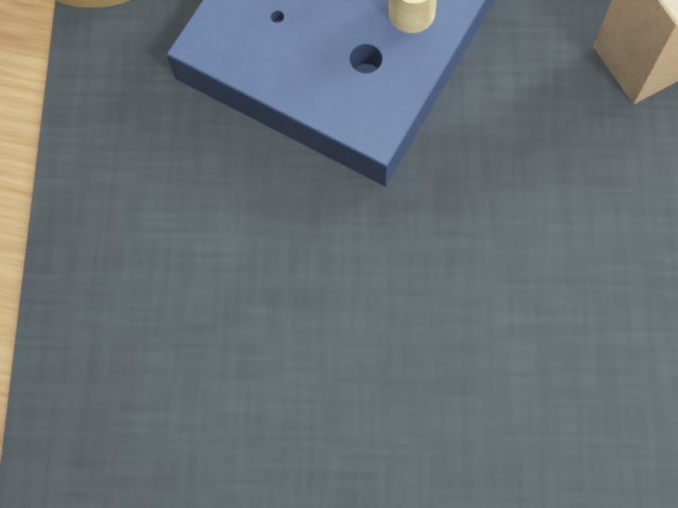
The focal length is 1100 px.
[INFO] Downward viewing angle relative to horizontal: 72°
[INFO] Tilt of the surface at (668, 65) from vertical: 0°
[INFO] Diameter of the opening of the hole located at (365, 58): 0.013 meters
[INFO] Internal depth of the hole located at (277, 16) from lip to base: 0.008 meters
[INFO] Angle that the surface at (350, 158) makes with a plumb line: 0°
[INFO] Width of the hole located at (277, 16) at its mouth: 0.005 meters
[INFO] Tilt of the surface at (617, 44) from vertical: 0°
